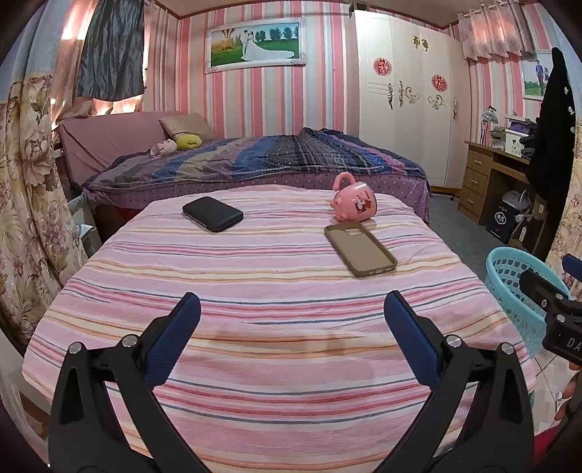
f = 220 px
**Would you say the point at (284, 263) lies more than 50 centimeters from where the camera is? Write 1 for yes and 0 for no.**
0

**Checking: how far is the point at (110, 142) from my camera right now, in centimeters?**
The camera is 128.7 centimeters from the point at (110, 142).

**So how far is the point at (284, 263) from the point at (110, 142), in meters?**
approx 1.921 meters

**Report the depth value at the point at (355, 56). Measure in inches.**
Its depth is about 85.5 inches.

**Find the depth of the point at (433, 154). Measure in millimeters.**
It's about 2138 millimeters away.

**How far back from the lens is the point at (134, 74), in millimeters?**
Around 1339 millimeters.

